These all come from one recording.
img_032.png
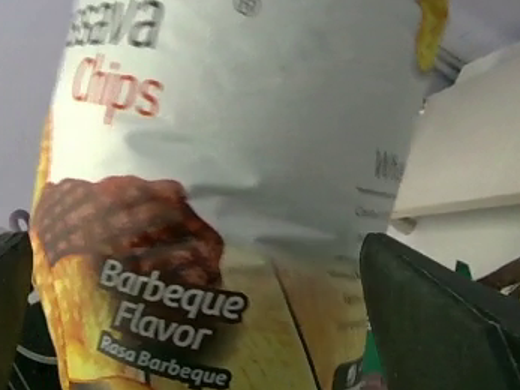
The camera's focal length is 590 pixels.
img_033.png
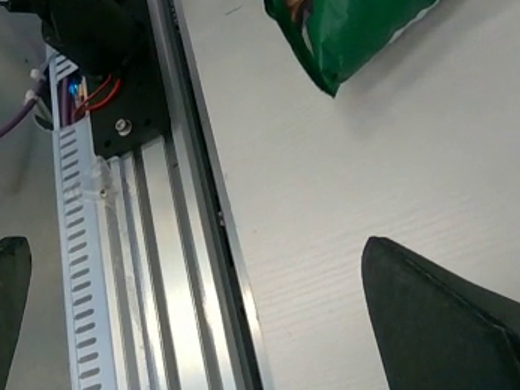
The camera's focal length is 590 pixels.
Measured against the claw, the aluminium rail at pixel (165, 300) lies left.
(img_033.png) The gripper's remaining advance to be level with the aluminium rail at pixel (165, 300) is 11.2 centimetres.
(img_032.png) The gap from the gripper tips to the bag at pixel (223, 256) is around 1.2 centimetres.
